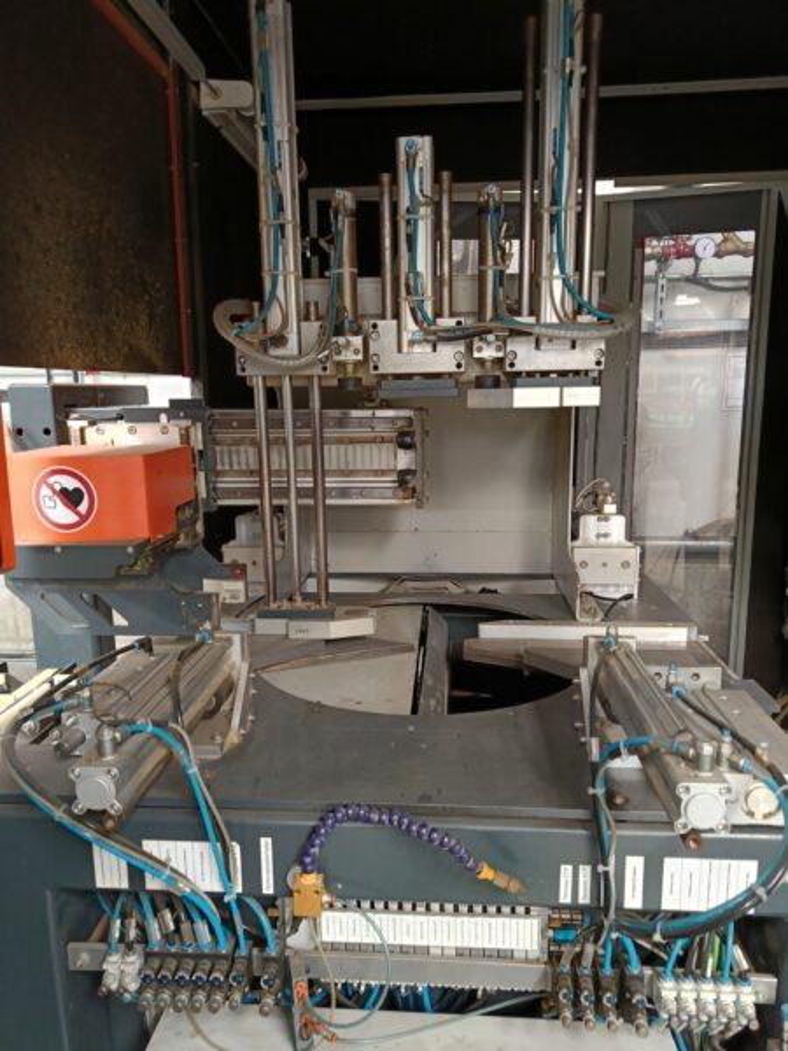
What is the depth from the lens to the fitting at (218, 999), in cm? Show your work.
Opposite edges: (217, 986), (217, 1012)
Actual size parallel to the image plane ≈ 3.6 cm
Size in the image = 1012 − 986 = 26 px
Focal length ≈ 730 px
Depth = focal length × actual size ÷ size in the image = 730 × 3.6 ÷ 26 = 101.1 cm
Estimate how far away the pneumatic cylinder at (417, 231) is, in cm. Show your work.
Opposite edges: (414, 135), (414, 350)
Actual size parallel to the image plane ≈ 33.4 cm
Size in the image = 350 − 135 = 215 px
Depth = focal length × actual size ÷ size in the image = 730 × 33.4 ÷ 215 = 113.4 cm
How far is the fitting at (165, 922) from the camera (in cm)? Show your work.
Opposite edges: (161, 907), (171, 939)
Actual size parallel to the image plane ≈ 4.9 cm
Size in the image = √((171 − 161)² + (939 − 907)²) = 34 px
Depth = focal length × actual size ÷ size in the image = 730 × 4.9 ÷ 34 = 105.2 cm
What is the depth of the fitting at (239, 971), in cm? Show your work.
Opposite edges: (238, 955), (237, 987)
Actual size parallel to the image plane ≈ 4.6 cm
Size in the image = √((238 − 237)² + (987 − 955)²) = 32 px
Depth = focal length × actual size ÷ size in the image = 730 × 4.6 ÷ 32 = 104.9 cm
